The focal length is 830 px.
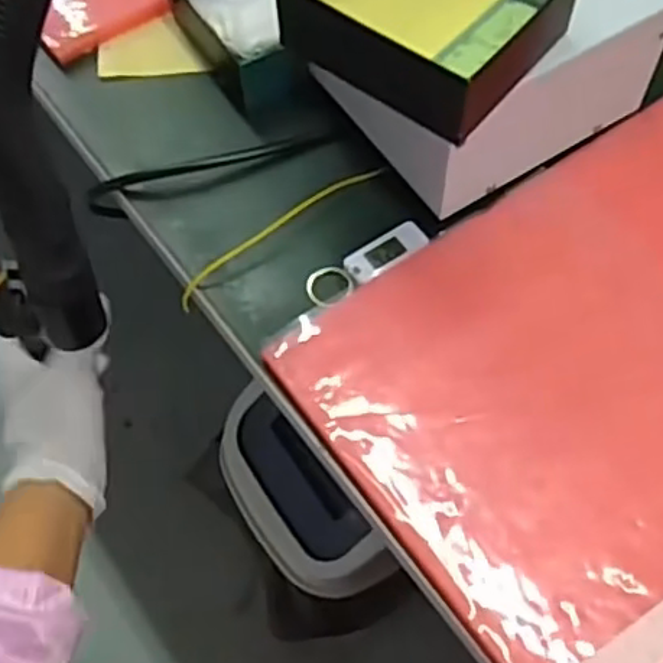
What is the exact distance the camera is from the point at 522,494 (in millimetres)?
382

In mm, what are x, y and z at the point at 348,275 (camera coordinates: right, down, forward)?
(10, -30, 447)

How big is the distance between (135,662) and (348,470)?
2.722 ft

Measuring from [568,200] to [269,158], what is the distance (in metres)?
0.180

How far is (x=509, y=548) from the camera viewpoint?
1.222 feet

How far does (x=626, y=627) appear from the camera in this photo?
35.2cm

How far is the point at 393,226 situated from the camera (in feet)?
1.505

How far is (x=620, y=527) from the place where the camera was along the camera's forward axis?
0.375 metres

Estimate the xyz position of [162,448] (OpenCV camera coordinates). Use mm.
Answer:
(-232, 161, 1162)

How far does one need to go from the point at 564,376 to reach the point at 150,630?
87.4cm

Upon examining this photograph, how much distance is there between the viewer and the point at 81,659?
1093 millimetres

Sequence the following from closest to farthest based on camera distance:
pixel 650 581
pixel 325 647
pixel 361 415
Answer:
pixel 650 581, pixel 361 415, pixel 325 647

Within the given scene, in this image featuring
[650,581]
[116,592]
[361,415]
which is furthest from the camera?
[116,592]

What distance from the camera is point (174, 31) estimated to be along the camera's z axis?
544 millimetres

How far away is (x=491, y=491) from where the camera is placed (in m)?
0.385

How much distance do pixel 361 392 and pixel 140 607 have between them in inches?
32.78

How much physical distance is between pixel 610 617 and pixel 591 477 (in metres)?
0.063

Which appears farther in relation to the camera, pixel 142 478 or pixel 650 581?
pixel 142 478

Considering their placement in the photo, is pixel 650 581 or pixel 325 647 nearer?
pixel 650 581

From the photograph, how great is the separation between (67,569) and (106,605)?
72.7cm

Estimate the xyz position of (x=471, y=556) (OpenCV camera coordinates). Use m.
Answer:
(0.063, 0.102, 0.371)

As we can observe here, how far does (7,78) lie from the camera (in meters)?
0.299

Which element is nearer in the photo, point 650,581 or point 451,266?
point 650,581
